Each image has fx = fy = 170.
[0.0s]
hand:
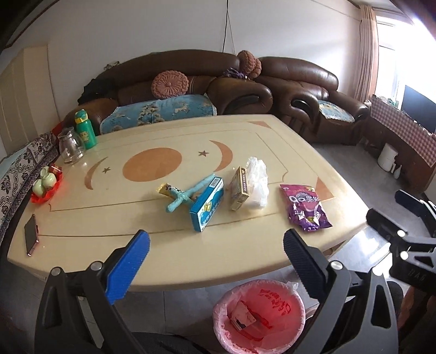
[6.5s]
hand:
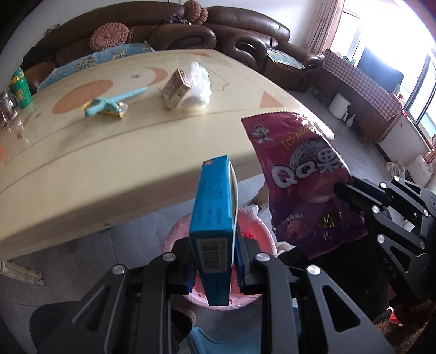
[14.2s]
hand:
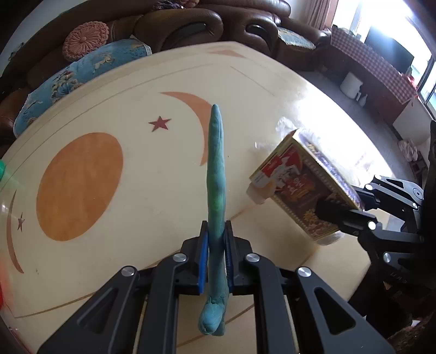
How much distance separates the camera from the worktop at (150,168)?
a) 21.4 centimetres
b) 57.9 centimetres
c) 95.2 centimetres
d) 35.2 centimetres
a
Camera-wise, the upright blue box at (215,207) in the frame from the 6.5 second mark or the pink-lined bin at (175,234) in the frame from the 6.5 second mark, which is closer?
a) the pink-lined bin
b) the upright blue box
b
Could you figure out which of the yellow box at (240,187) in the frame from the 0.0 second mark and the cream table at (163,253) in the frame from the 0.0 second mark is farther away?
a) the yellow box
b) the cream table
a
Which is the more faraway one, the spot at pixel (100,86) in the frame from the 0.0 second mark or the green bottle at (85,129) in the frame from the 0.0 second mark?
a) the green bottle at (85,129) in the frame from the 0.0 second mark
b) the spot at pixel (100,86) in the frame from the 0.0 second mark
b
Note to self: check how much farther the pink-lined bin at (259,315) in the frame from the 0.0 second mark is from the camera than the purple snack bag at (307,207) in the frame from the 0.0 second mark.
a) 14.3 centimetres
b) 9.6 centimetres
a
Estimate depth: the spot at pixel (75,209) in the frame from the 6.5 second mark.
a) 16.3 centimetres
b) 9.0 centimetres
a
